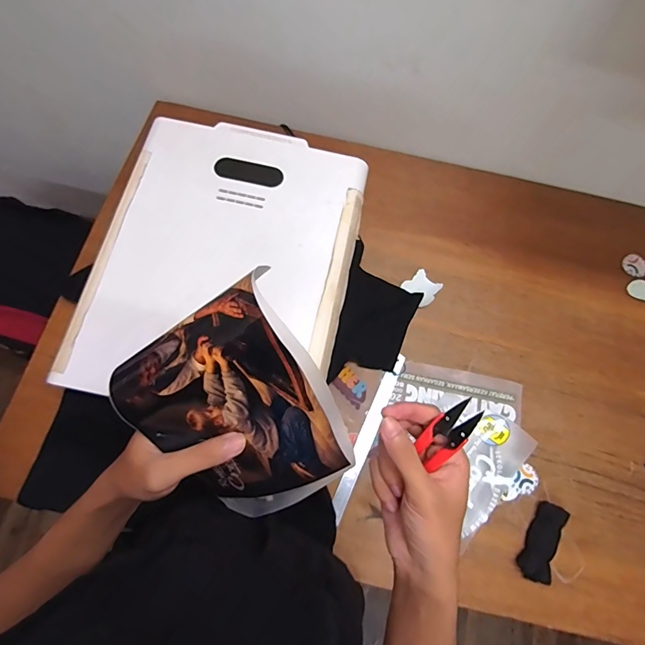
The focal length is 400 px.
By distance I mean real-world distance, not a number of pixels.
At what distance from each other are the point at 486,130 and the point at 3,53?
1.403 meters

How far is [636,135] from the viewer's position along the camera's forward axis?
886mm

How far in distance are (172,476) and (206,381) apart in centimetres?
8.0

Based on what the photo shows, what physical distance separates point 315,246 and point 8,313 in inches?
35.44

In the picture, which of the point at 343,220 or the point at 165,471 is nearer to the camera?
the point at 165,471

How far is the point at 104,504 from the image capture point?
1.042ft

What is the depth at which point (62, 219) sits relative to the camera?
114.7 cm

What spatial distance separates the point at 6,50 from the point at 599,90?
5.216 ft

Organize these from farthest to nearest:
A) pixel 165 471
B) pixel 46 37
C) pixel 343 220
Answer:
pixel 46 37 > pixel 343 220 > pixel 165 471

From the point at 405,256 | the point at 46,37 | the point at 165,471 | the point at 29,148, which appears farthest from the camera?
the point at 29,148

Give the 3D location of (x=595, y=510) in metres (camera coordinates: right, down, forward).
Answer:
(0.505, 0.348, 0.743)

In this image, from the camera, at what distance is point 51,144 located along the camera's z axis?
60.09 inches

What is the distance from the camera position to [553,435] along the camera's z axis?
2.567 ft

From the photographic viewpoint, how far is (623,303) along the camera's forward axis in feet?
2.868

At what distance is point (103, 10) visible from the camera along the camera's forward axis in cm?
125.4

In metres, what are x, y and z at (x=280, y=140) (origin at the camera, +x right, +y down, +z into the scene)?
(-0.079, -0.342, 0.756)

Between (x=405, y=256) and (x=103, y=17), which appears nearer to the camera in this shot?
(x=405, y=256)

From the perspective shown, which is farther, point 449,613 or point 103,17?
point 103,17

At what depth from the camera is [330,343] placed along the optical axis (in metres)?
0.643

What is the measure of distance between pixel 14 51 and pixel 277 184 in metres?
1.141

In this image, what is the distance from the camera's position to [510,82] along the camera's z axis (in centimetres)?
84.8

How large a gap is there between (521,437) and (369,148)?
735 millimetres

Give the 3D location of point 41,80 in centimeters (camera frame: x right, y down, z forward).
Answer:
(-92.7, -80.0, 132.5)
